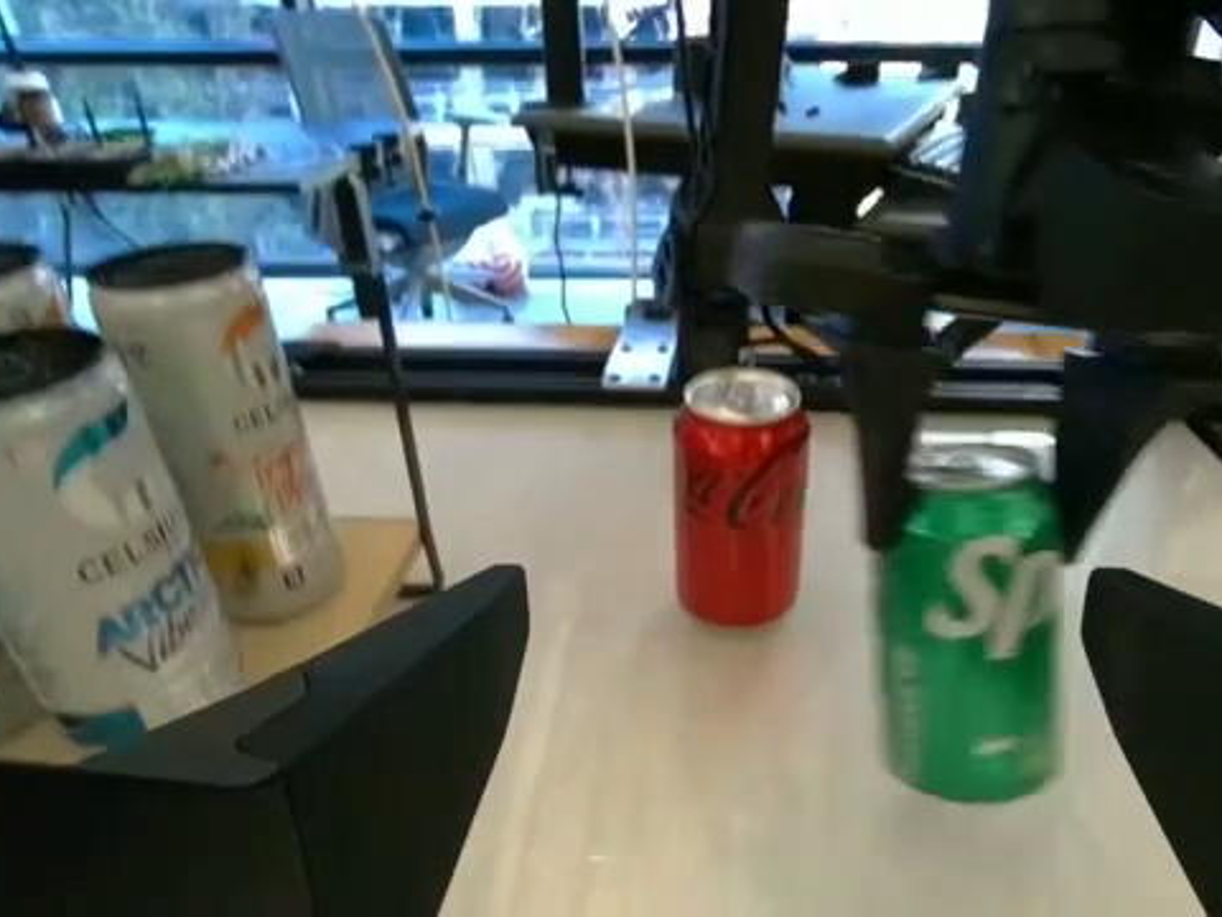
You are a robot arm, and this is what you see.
Operator: If this image were a map with north pointing down, which of the green can at pixel (x=971, y=564) or the red can at pixel (x=739, y=424) would lie further north?
Robot: The green can.
Operator: Seen from the camera, is the motion right or left when the hand shifts sideways from where the green can at pixel (x=971, y=564) is to where the red can at pixel (x=739, y=424) is?
Robot: Left.
Operator: If the red can at pixel (x=739, y=424) tows the green can at pixel (x=971, y=564) behind it, which way is the pair heading in the image, left or right?
Robot: Left.
